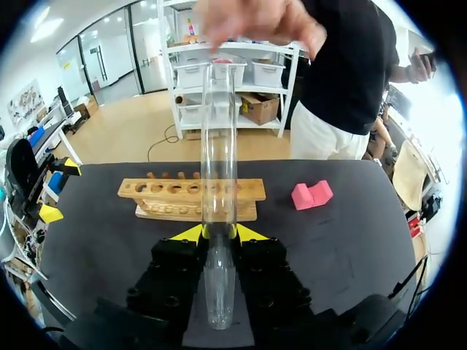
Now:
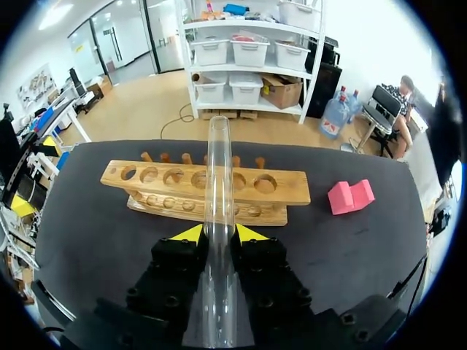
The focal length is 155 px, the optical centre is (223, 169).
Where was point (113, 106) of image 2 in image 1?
[99, 127]
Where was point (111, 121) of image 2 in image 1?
[98, 142]
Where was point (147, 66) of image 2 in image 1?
[131, 86]
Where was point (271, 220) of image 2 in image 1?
[244, 216]
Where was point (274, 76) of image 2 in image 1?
[252, 95]
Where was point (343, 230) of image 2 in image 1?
[307, 222]
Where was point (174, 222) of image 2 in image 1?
[173, 223]
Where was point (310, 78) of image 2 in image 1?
[286, 93]
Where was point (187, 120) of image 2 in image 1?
[172, 141]
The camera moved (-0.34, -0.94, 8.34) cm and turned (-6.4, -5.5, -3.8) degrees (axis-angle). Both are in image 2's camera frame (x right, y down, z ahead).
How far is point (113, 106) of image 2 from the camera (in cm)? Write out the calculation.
In image 1: (99, 127)
Lens distortion: too large to triangulate
Depth by eye ~ 204.2 cm
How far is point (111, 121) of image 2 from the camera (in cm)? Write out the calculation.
In image 1: (98, 142)
Lens distortion: too large to triangulate
Depth by eye ~ 177.6 cm
